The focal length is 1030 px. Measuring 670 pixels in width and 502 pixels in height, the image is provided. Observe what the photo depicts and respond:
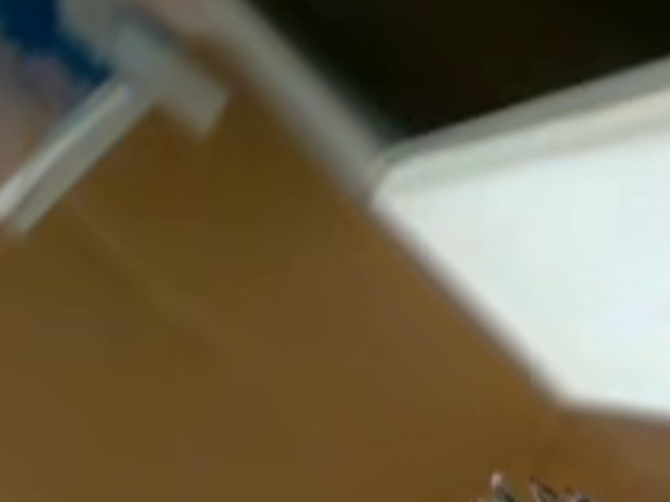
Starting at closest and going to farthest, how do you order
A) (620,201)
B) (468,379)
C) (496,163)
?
(620,201), (496,163), (468,379)

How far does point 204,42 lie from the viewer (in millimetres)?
1114

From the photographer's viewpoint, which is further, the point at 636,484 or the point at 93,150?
the point at 93,150

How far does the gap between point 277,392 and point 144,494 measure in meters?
0.163

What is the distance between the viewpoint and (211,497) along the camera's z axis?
43.14 inches

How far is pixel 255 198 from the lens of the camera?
112.4cm

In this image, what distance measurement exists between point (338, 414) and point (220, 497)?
0.147m

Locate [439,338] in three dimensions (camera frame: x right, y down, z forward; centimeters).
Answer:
(12.3, 10.0, 118.4)

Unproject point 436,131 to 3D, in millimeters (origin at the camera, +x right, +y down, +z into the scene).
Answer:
(106, -121, 1047)

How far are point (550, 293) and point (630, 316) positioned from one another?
10.5cm

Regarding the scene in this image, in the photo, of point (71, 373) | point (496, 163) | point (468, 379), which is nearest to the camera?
point (496, 163)

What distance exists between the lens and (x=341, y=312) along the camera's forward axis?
114.8 cm

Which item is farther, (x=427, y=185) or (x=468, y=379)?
(x=468, y=379)

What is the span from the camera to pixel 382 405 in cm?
115.9

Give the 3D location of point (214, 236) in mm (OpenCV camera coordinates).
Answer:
(-119, -16, 1108)

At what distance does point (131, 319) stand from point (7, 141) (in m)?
0.207

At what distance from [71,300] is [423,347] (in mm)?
376

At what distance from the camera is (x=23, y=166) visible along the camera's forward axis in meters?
1.056

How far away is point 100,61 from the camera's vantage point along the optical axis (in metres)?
1.081

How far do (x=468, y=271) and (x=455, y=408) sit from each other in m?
0.168

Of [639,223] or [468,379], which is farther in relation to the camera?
[468,379]

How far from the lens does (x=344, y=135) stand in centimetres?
115.6

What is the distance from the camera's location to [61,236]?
41.86 inches
